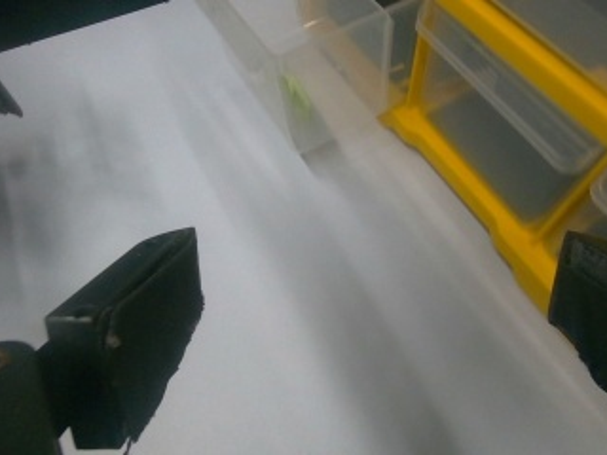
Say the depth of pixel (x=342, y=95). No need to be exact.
About 0.24 metres.
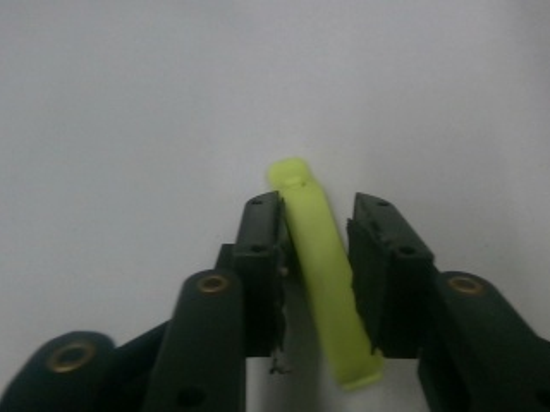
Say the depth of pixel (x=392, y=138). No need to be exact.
About 0.13 metres.
